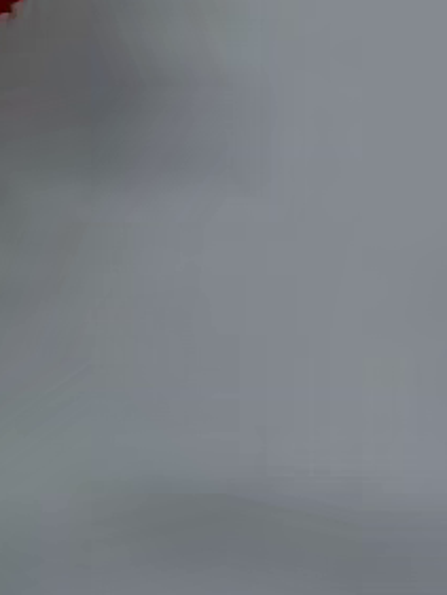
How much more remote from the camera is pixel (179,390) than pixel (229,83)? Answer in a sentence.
Depth-wise, pixel (179,390) exceeds pixel (229,83) by 2.6 centimetres.

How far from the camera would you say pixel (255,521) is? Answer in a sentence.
The depth of pixel (255,521) is 19.5 centimetres.

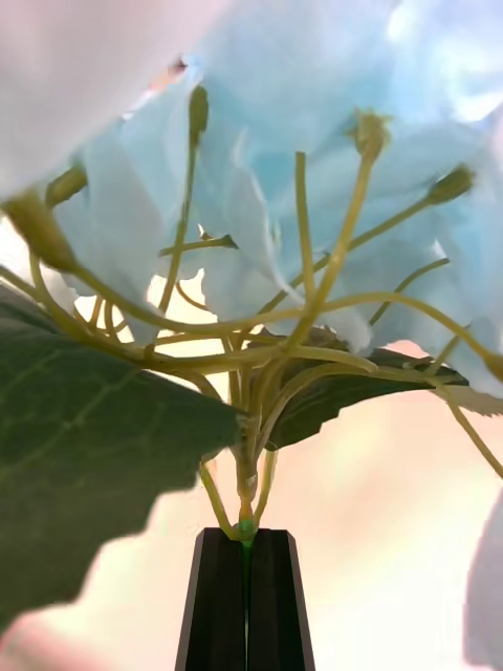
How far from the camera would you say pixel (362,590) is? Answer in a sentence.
The depth of pixel (362,590) is 26.1 centimetres.

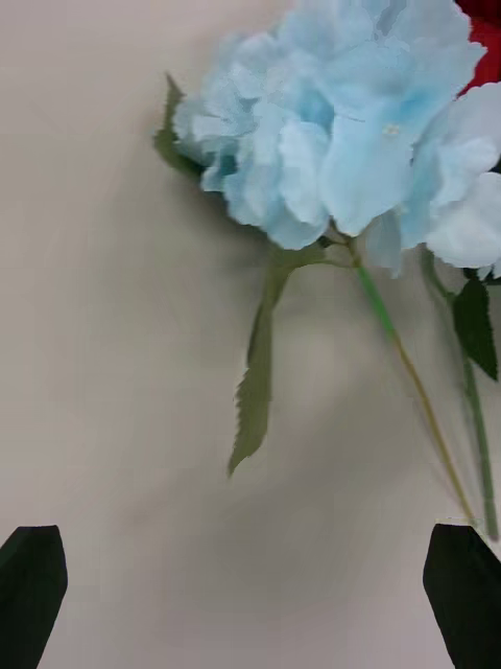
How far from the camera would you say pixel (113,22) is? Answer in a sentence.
The depth of pixel (113,22) is 20.5 centimetres.

